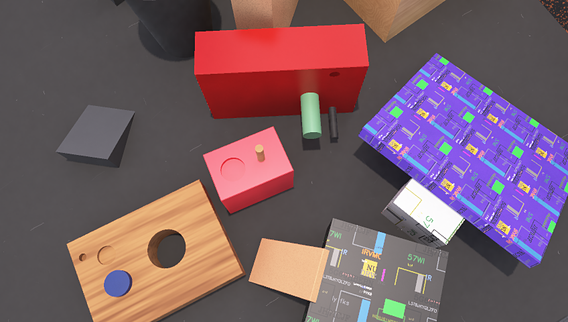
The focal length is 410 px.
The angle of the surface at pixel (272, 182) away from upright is 1°.
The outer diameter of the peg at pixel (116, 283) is 2.2 cm.
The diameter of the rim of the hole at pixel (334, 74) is 0.9 cm.
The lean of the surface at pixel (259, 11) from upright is 0°.
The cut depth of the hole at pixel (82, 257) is 0.5 cm.
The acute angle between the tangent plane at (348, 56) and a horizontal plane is 0°.
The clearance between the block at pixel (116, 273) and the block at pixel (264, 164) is 1.1 cm.
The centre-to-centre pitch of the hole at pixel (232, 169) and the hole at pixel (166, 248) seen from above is 8.9 cm.
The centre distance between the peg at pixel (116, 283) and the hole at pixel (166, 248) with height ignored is 4.9 cm.
